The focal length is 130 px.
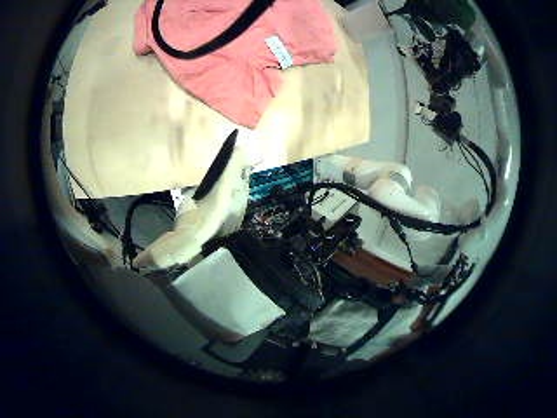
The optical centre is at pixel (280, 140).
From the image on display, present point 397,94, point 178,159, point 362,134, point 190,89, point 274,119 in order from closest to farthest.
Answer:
point 190,89
point 178,159
point 274,119
point 362,134
point 397,94

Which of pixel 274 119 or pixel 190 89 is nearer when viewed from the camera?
pixel 190 89

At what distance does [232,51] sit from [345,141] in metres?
0.506

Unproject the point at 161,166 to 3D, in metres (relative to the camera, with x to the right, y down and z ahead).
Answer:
(-0.242, 0.051, 0.204)

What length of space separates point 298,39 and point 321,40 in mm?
117

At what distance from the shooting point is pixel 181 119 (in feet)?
0.724

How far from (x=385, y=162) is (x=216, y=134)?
447 millimetres

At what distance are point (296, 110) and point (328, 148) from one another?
0.192m

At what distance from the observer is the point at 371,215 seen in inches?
40.22

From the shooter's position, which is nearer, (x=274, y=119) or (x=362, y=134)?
(x=274, y=119)

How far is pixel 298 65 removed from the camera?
1.154 feet

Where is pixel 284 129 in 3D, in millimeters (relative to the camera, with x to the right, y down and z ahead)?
(11, -31, 351)

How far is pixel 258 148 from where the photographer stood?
0.318 m

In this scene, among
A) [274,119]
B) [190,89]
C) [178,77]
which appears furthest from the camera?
[274,119]

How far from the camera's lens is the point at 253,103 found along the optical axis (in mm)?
279

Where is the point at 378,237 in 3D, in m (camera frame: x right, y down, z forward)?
(1.005, 0.990, 0.933)

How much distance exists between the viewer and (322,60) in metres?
0.382

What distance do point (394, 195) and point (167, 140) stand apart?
0.483 metres

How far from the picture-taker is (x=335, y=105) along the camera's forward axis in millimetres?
455

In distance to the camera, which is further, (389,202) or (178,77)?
(389,202)

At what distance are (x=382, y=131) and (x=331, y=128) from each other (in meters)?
0.806

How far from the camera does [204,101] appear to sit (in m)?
0.231

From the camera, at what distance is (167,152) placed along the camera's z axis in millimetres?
211
